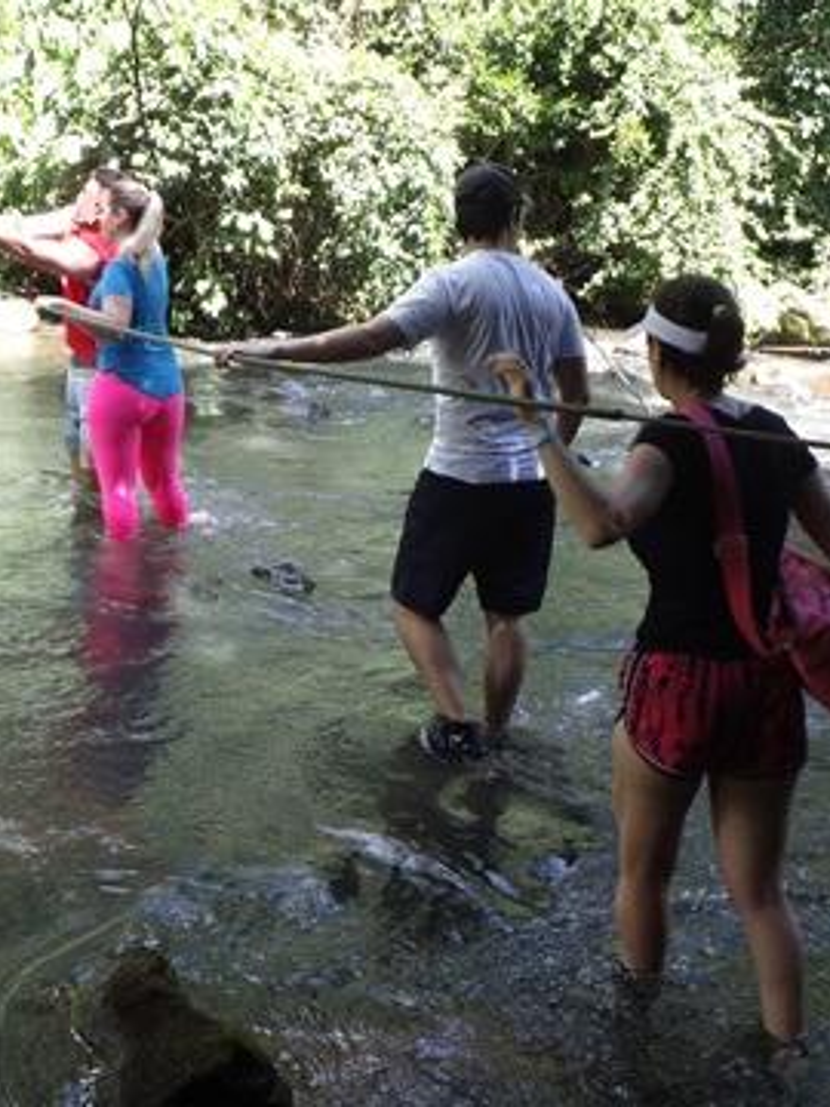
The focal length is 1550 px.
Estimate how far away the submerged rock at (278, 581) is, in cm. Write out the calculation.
Endpoints: (248, 569), (316, 586)
Physical size ≈ 33.8 cm
Apparent size = √((316 - 248)² + (586 - 569)²) = 70 px
Depth = focal length · physical size / apparent size = 1550 · 33.8 / 70 = 748.4 cm
